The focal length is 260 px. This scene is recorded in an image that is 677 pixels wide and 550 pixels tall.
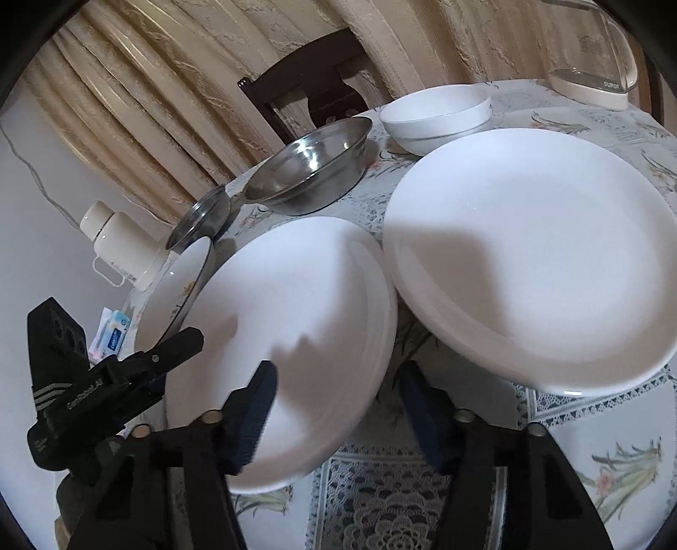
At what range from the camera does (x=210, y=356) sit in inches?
7.79

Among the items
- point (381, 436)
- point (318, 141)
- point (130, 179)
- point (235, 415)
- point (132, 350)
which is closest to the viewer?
point (235, 415)

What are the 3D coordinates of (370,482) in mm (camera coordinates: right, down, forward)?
(14, 89, 102)

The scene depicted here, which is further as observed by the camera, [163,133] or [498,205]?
[163,133]

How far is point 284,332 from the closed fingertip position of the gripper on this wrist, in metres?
0.063

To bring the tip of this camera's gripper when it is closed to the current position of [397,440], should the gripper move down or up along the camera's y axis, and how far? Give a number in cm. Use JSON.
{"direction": "down", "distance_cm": 3.2}

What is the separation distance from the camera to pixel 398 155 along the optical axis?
0.821 ft

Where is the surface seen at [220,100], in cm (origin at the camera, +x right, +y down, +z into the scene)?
(-36.7, -59.9, 56.1)

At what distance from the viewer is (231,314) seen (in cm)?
21.4

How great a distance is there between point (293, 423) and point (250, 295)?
0.121m

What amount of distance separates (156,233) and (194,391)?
3.904 feet

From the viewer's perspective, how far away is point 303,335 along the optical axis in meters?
0.167

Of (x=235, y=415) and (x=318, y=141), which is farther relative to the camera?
(x=318, y=141)

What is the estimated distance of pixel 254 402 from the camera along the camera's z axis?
0.086m

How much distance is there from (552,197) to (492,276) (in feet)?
0.291

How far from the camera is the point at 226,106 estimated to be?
0.580 meters

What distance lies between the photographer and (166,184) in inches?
29.40

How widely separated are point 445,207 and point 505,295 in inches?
3.05

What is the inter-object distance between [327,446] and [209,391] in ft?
0.417

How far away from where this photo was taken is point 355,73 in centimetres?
50.4

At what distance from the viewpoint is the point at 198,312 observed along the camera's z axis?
0.711 feet

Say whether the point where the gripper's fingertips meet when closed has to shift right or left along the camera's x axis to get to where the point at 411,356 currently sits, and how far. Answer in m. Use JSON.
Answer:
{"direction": "right", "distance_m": 0.035}

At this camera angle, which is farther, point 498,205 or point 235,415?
point 498,205

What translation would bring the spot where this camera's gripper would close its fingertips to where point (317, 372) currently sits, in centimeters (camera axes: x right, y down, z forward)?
(-1.5, 0.7, 1.7)

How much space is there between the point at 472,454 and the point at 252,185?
0.322 metres

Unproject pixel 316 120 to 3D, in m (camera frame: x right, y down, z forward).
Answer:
(-0.069, -0.496, 0.605)

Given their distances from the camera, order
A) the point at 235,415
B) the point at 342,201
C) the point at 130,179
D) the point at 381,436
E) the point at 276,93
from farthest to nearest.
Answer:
the point at 130,179
the point at 276,93
the point at 342,201
the point at 381,436
the point at 235,415
